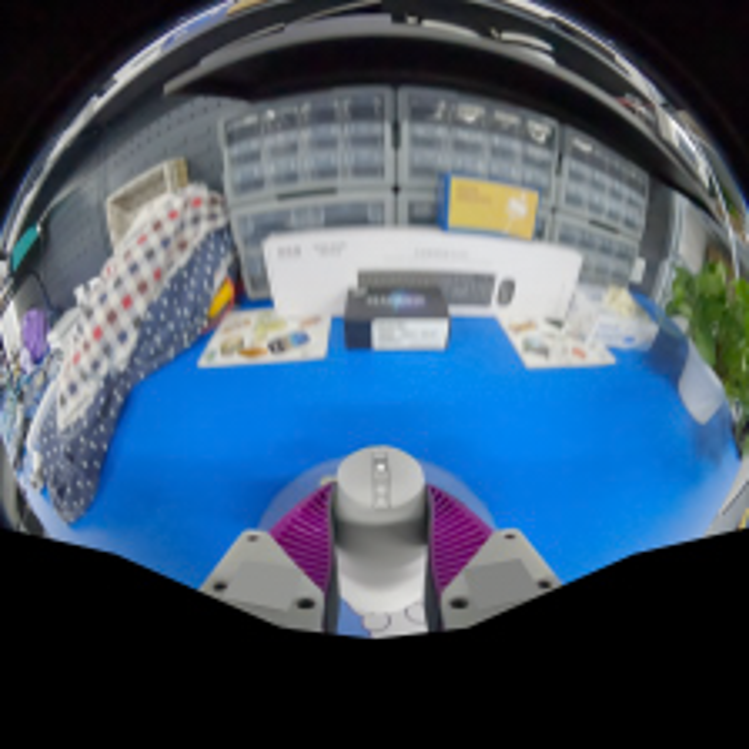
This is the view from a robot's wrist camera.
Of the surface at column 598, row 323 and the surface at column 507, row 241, the surface at column 507, row 241 is higher.
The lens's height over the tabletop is 26 centimetres.
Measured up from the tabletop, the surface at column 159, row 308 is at 9 centimetres.
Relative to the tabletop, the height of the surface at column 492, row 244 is 13 centimetres.
